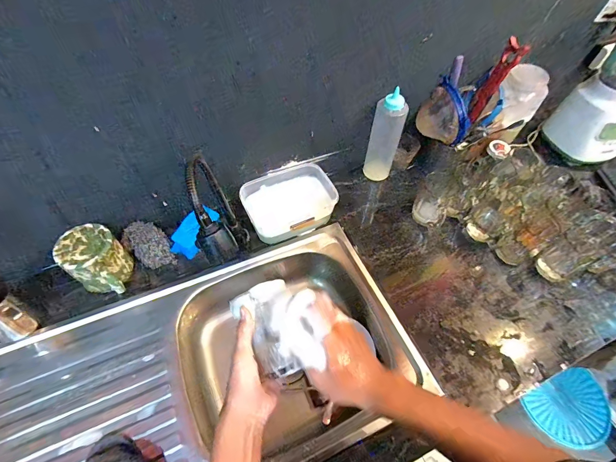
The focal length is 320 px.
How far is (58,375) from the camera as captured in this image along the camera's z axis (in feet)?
2.029

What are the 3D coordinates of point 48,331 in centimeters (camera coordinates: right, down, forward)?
(-50.2, 19.6, 62.5)

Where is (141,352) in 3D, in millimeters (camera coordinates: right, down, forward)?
(-303, 222, 589)

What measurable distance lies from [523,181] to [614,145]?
0.329 m

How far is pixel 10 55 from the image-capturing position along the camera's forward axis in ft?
1.721

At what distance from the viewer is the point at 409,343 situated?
2.004 ft

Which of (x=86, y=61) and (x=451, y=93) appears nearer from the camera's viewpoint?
(x=86, y=61)

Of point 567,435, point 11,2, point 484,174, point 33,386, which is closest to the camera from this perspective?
point 11,2

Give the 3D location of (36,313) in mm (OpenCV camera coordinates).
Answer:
(-508, 155, 604)

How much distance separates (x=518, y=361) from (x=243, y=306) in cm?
53.6

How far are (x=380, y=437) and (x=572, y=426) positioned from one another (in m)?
1.123

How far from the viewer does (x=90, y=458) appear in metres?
0.486

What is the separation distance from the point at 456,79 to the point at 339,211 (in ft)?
1.213

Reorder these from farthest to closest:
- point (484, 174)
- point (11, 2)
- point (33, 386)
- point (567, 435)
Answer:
point (567, 435) > point (484, 174) > point (33, 386) > point (11, 2)

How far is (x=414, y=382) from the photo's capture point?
588 millimetres

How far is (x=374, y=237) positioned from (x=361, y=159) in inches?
7.89

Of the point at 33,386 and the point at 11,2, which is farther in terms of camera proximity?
the point at 33,386

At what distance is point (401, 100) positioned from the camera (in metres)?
0.683

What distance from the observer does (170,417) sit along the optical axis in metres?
0.528

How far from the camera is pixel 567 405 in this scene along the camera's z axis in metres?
1.126

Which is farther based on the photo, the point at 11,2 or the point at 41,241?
the point at 41,241

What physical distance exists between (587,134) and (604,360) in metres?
0.837

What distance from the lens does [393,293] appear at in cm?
66.7
